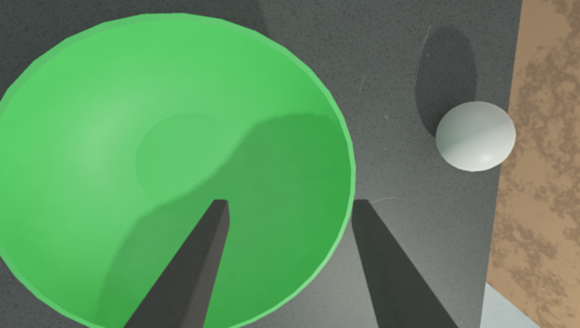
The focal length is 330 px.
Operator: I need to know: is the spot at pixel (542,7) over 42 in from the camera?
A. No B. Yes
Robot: A
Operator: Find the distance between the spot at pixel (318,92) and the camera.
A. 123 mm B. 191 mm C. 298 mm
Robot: B
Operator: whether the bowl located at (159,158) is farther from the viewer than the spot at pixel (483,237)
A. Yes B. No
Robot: B
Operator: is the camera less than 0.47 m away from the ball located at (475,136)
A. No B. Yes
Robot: B
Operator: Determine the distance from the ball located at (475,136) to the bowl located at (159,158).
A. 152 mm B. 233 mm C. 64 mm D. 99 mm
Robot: B
